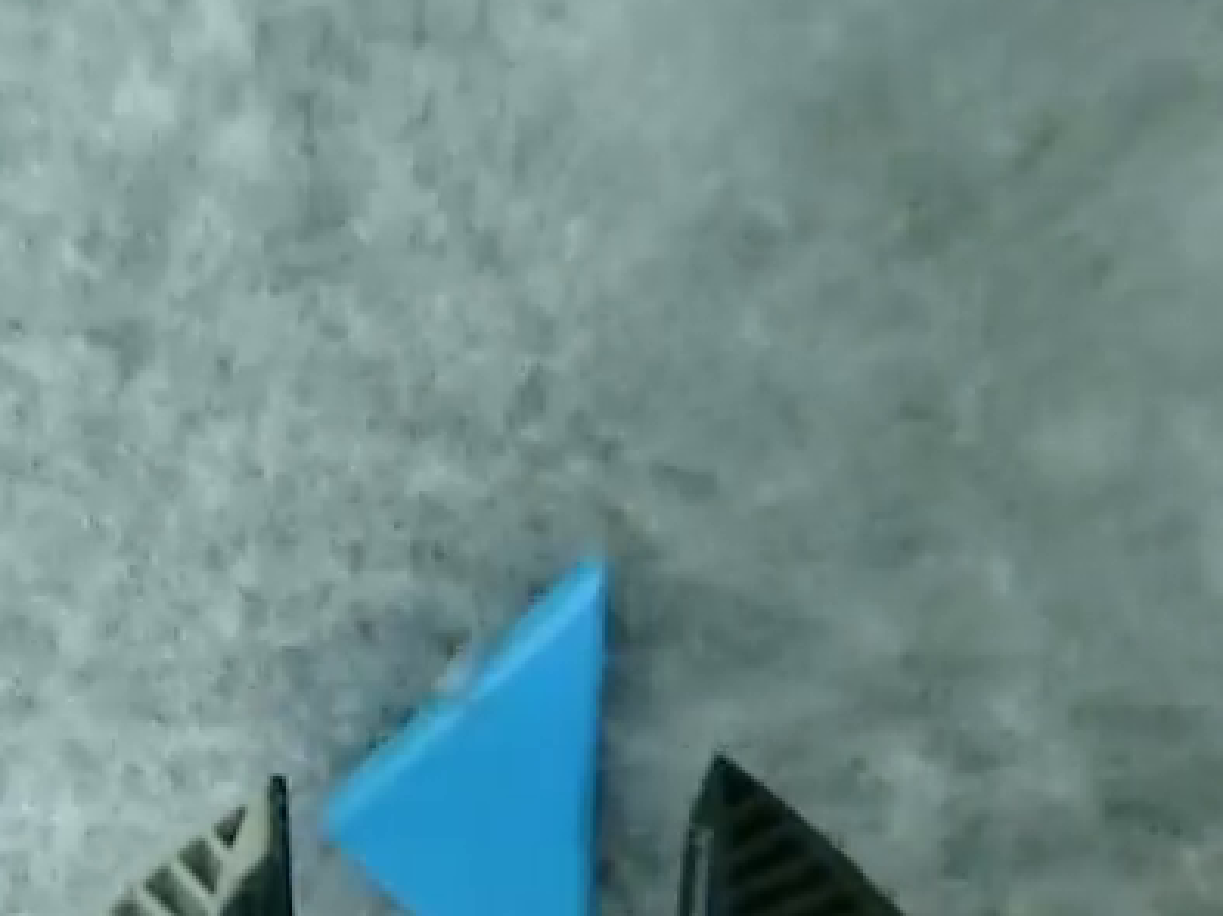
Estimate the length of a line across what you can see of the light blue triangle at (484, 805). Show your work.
Real span: about 2.4 cm
Edges: (334, 798), (598, 811)
Span in pixels = sqrt((598 - 334)^2 + (811 - 798)^2) = 264 px
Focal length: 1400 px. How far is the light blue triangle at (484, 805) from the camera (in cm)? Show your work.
Depth = focal length * real span / span in pixels = 1400 * 2.4 / 264 = 12.7 cm
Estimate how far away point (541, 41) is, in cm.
12.2
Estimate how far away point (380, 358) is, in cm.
12.6
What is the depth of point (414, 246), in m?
0.12
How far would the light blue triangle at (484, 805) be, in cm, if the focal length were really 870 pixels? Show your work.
Depth = focal length * real span / span in pixels = 870 * 2.4 / 264 = 7.9 cm
